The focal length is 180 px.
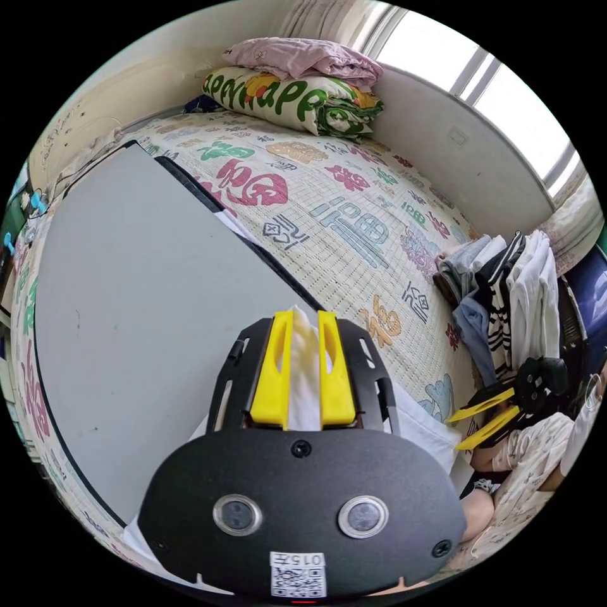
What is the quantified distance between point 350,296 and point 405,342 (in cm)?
13.9

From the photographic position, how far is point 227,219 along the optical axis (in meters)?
0.289

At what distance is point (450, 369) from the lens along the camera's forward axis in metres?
0.312

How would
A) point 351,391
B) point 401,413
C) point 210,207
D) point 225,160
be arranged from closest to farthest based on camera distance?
point 351,391, point 401,413, point 210,207, point 225,160

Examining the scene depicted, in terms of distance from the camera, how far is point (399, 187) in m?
0.623

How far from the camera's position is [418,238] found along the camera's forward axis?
468 mm

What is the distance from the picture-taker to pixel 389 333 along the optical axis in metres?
0.299

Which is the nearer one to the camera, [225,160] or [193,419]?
[193,419]

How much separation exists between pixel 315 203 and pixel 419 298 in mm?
334

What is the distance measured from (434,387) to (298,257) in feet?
1.210

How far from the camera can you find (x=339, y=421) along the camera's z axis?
6.0 cm

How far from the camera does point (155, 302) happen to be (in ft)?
0.675

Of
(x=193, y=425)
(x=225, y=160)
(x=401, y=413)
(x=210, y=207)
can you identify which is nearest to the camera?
(x=193, y=425)

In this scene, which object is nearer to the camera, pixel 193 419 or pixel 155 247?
pixel 193 419

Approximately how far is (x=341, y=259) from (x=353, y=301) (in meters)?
0.089

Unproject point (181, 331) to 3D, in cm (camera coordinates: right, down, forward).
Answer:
(-16.6, 2.8, 20.3)

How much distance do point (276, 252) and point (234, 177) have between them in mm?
287

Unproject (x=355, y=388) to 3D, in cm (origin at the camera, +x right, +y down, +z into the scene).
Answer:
(2.2, 3.4, 7.1)

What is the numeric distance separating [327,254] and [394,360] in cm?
23.0

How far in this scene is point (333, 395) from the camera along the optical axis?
69mm

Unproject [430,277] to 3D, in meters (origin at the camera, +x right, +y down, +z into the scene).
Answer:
(0.336, -0.089, 0.404)

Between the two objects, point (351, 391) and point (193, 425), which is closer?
point (351, 391)

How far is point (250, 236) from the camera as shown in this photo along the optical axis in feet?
0.953
